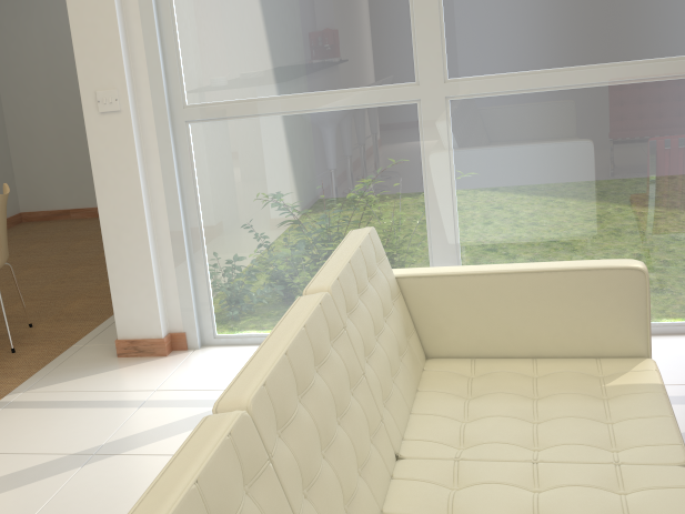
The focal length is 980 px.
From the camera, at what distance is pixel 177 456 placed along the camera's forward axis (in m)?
1.63

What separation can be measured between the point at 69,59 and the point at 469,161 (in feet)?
18.7

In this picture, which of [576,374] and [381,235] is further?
[381,235]

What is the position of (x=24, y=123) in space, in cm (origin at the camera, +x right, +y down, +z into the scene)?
(-312, -131, 944)

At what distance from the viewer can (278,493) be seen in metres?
1.81

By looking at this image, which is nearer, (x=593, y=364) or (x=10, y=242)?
(x=593, y=364)

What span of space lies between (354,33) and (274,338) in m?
2.76

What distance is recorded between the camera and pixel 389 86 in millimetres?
4699

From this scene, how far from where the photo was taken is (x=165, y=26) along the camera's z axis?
4812 millimetres

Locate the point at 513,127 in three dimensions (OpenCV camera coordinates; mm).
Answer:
(788, -603, 4649)

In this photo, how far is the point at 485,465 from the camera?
257 cm

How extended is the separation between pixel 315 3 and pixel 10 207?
5.82m

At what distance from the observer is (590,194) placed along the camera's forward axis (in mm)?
4666

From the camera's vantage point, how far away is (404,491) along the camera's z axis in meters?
2.45

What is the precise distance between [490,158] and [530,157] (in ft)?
0.59

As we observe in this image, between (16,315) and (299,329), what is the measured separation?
4.42 meters

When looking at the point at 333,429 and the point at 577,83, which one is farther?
the point at 577,83

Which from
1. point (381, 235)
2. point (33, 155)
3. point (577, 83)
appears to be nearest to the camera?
point (577, 83)

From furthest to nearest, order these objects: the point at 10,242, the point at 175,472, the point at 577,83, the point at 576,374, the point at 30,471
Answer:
1. the point at 10,242
2. the point at 577,83
3. the point at 30,471
4. the point at 576,374
5. the point at 175,472

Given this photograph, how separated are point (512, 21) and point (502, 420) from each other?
2304 mm

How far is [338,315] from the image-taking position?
2550mm

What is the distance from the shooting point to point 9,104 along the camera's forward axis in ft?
30.9

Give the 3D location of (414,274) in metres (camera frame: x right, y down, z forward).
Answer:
(0.24, 0.06, 3.33)
